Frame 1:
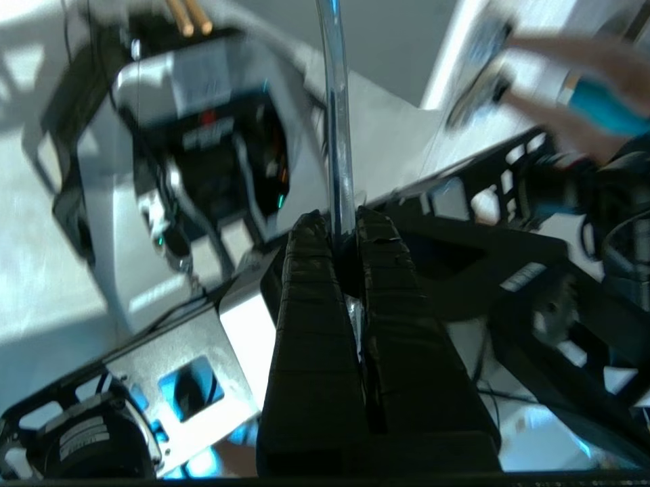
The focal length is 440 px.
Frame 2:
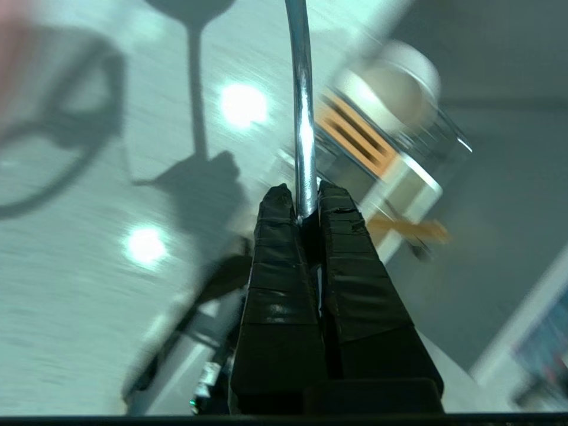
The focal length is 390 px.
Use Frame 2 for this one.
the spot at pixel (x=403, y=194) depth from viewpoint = 584mm
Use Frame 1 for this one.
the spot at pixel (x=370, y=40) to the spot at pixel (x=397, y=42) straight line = 24mm
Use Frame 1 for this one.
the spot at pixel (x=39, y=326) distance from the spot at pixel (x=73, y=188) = 557mm
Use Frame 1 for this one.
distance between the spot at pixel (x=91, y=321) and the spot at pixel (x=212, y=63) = 817mm
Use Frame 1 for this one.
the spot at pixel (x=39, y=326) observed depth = 1054mm
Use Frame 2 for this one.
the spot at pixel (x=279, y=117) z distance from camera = 456mm
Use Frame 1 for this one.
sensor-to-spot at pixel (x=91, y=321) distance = 1152mm
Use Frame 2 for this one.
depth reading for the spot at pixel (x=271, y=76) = 454mm
